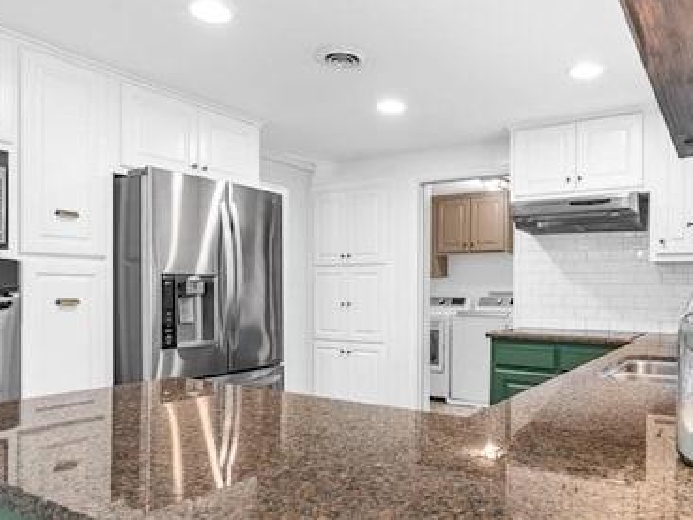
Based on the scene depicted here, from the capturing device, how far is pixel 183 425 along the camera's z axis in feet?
3.67

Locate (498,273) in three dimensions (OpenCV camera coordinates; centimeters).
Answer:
(171, 15, 619)

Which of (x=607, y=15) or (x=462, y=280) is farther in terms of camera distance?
(x=462, y=280)

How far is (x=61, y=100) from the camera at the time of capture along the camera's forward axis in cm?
296

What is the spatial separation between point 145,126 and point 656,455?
3.07m

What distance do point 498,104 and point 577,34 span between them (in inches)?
37.0

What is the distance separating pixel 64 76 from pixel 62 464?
8.38 ft

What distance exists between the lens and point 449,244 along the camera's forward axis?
627cm

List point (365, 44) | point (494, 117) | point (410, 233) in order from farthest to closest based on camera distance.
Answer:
point (410, 233) > point (494, 117) > point (365, 44)

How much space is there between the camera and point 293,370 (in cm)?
492

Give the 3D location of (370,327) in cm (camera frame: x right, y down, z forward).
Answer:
(22, 56, 465)

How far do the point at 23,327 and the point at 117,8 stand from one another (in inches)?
55.5

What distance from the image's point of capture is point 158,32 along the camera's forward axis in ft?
8.92

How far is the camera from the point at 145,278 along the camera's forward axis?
296 cm

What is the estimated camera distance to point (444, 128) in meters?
3.96

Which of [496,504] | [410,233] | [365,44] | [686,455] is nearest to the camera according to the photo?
[496,504]

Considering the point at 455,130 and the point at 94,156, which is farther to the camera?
the point at 455,130

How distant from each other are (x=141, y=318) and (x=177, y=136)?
1.10m

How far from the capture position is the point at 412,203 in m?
4.57

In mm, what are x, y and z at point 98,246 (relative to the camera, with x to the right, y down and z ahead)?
(-1194, -51, 3020)

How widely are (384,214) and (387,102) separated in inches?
52.6

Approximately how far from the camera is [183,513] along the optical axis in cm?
66

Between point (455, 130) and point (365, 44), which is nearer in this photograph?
point (365, 44)
